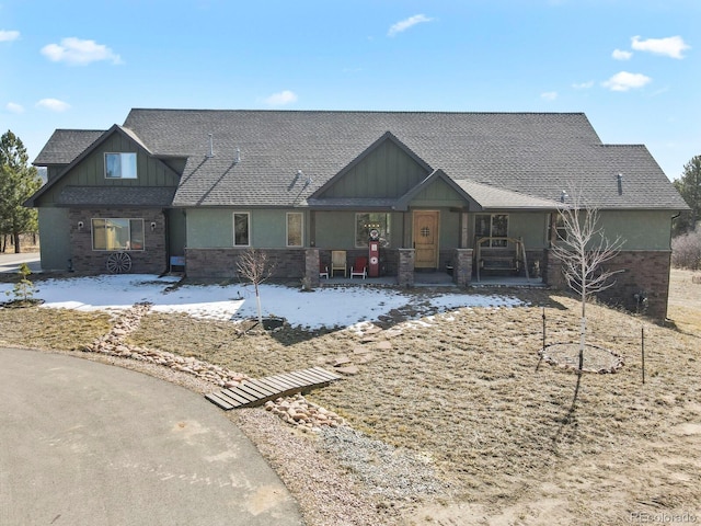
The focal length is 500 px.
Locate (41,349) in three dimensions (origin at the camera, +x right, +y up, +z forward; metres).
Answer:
(-6.43, -1.79, 10.32)

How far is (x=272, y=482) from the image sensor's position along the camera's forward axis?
18.1 feet

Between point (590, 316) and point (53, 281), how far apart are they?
665 inches

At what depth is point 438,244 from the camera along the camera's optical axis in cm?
1800

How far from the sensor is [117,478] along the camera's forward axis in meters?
5.53

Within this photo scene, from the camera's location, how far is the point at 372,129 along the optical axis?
21.5m

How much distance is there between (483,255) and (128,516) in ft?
48.4

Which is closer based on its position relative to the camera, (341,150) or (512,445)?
(512,445)

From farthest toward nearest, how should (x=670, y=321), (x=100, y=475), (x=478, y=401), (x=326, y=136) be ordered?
(x=326, y=136) > (x=670, y=321) > (x=478, y=401) > (x=100, y=475)

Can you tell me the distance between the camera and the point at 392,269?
17547mm

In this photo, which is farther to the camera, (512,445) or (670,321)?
(670,321)

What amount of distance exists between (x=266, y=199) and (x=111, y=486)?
12748 millimetres

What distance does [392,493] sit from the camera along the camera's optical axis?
536cm

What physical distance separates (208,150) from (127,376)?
42.3 ft

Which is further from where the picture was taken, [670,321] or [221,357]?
[670,321]

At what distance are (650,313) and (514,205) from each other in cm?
670

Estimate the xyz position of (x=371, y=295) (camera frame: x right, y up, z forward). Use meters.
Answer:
(0.62, -0.94, 14.44)

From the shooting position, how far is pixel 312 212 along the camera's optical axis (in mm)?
16734

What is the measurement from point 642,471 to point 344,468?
11.7 feet

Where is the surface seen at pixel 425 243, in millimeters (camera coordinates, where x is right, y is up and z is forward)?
(2724, 696, 18031)

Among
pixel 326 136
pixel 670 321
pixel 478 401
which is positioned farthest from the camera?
pixel 326 136

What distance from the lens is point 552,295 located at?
14.9 metres

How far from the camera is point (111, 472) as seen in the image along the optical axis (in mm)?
5633
